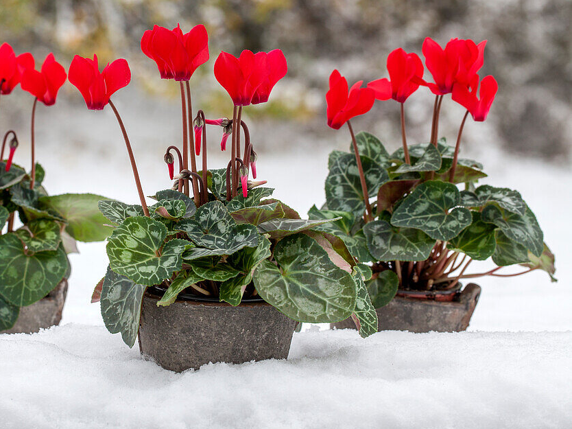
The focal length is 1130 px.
**Measure how far the weathered terracotta pot near (211,333) and the curved flower stem near (192,138) are from each other.**
Approximately 5.6 inches

**Give the depth of the cluster of red blooms near (409,79) relative to the camera.**
Approximately 35.7 inches

**what is distance of the curved flower stem near (192,138) to the camera**
Approximately 32.4 inches

**How far is the cluster of red blooms near (409,79) located from the heart-shaped leaf near (305,283)?**
Approximately 8.6 inches

